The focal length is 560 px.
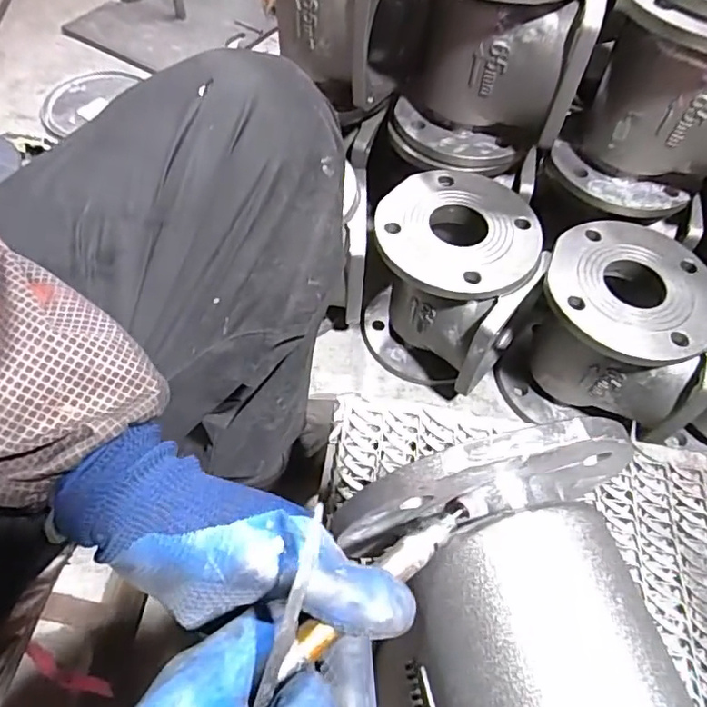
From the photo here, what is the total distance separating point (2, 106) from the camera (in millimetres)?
1006

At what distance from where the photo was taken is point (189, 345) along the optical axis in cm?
32.2

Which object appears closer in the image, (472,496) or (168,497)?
(168,497)

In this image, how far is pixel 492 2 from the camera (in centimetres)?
52.0

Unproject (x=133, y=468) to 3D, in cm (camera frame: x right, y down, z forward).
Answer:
(-9.4, 4.9, 23.9)

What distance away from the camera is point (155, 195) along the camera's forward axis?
0.28m

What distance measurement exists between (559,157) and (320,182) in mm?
434

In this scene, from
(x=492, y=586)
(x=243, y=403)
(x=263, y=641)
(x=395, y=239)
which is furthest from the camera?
(x=395, y=239)

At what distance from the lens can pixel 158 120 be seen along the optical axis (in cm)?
28.2

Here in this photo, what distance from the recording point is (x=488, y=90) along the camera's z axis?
590 mm

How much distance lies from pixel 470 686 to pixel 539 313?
1.932 feet

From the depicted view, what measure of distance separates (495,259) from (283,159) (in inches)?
13.54

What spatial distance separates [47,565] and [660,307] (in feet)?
1.87

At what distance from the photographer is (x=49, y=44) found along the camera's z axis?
3.631 ft

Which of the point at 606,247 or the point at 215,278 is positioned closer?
the point at 215,278

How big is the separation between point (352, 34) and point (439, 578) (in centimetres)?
55.0

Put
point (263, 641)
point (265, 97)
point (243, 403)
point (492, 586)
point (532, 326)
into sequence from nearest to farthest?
point (263, 641) → point (492, 586) → point (265, 97) → point (243, 403) → point (532, 326)

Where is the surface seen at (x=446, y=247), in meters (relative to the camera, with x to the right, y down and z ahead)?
(0.099, -0.112, 0.591)

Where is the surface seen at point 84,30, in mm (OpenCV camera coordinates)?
(-542, -650, 1123)

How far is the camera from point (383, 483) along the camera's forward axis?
10.81 inches

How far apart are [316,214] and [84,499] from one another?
189 millimetres

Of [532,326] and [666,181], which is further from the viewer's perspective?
[532,326]

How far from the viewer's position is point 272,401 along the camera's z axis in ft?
1.47
